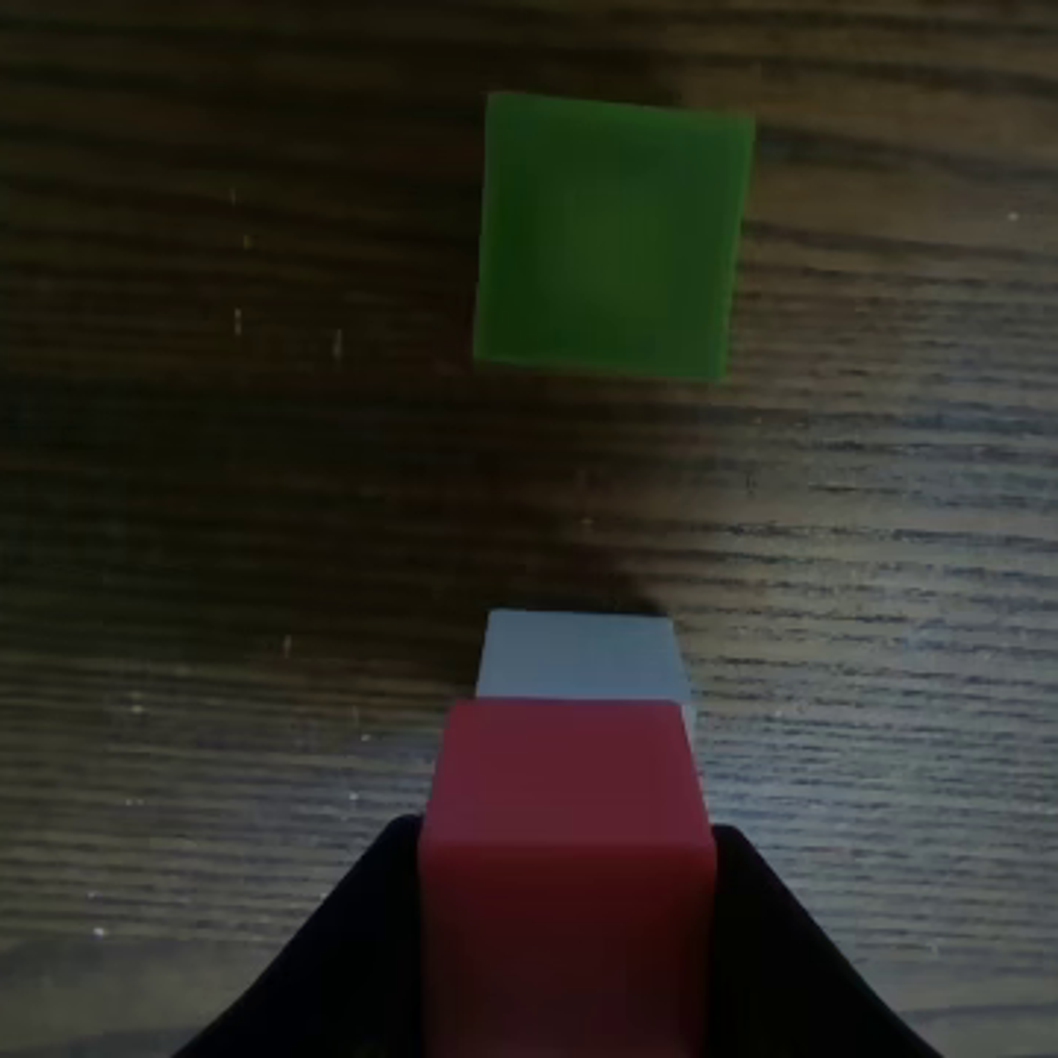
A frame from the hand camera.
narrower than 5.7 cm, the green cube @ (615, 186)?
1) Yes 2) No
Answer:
1) Yes
